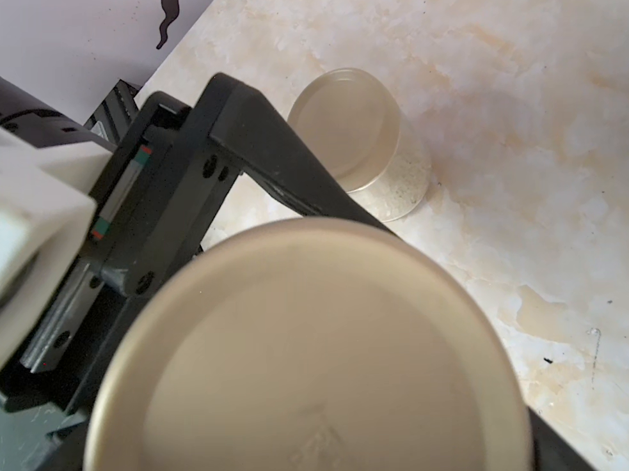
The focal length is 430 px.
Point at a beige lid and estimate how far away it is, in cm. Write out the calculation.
Position in the image: (312, 443)
Opposite edges: (95, 403), (522, 403)
Span in pixels = 522 − 95 = 427 px
True span ≈ 7.3 cm
Depth = focal length × true span ÷ span in pixels = 430 × 7.3 ÷ 427 = 7.4 cm
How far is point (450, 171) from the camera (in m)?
0.365
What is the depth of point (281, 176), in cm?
13.2
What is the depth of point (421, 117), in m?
0.394
